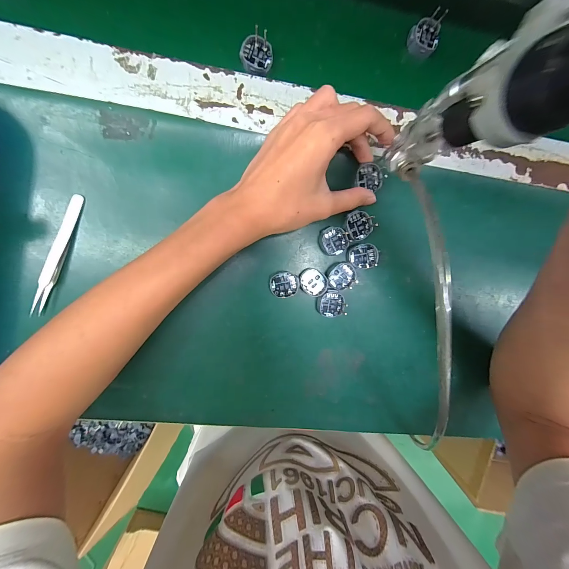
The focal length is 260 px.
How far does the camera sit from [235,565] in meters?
0.180

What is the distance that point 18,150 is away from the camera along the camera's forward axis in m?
0.221

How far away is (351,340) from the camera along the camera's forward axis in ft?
0.897

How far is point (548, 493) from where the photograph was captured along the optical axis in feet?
0.603

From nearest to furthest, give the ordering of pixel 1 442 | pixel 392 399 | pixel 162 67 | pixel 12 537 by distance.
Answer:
1. pixel 12 537
2. pixel 1 442
3. pixel 162 67
4. pixel 392 399

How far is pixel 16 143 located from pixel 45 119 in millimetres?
34

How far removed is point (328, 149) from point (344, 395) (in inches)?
9.43

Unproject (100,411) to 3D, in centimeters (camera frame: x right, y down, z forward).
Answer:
(-18.0, 12.5, 25.1)

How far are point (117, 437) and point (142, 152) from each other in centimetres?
97.2

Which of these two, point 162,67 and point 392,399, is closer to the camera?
point 162,67

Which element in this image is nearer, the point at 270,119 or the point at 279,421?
the point at 270,119

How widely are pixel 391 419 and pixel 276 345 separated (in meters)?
0.156

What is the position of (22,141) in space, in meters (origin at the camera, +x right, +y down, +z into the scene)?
(-0.226, -0.123, 0.220)

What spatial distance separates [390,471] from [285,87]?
400mm

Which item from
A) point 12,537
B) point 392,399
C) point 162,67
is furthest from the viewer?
point 392,399

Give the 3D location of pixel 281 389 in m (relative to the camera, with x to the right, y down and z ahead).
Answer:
(-0.003, 0.111, 0.272)

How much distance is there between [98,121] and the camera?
0.217 meters

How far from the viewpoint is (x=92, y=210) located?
230 mm

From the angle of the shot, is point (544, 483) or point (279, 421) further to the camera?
point (279, 421)

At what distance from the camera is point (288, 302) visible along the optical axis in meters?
0.263

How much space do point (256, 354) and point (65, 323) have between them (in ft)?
0.516

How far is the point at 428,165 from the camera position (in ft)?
0.863

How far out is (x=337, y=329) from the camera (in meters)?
0.270
